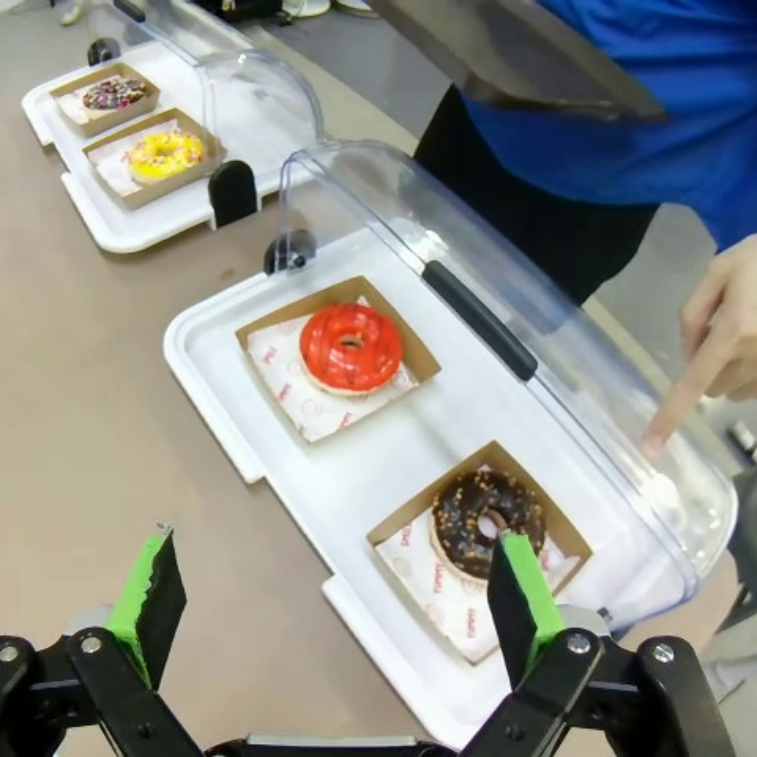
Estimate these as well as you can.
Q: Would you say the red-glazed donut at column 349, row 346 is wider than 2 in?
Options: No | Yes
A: Yes
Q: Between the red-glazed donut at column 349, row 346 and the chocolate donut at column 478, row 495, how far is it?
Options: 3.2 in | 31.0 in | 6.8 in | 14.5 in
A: 6.8 in
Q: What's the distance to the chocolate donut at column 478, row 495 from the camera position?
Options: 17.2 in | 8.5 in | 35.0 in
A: 17.2 in
